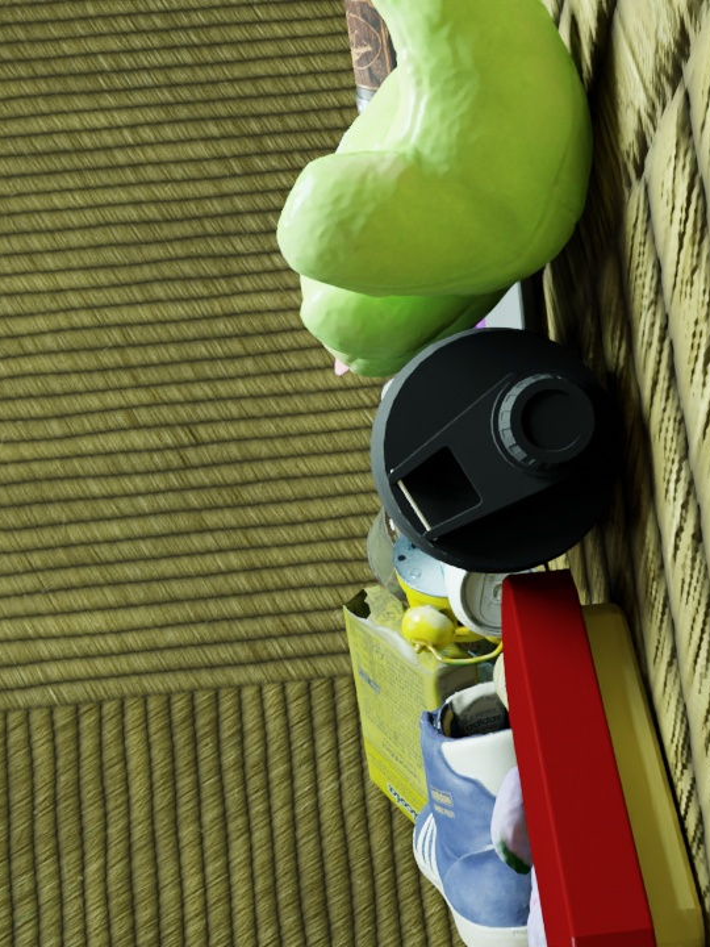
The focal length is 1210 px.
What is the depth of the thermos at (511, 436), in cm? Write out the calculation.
Edge pixels: (370, 453), (618, 453)
True size parallel to the image plane ≈ 9.5 cm
Size in pixels = 618 - 370 = 248 px
Distance from the camera = focal length * true size / size in pixels = 1210 * 9.5 / 248 = 46.4 cm
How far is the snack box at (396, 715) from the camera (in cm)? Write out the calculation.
Edge pixels: (377, 585), (412, 819)
True size parallel to the image plane ≈ 16.8 cm
Size in pixels = sqrt((412 - 377)^2 + (819 - 585)^2) = 237 px
Distance from the camera = focal length * true size / size in pixels = 1210 * 16.8 / 237 = 85.8 cm
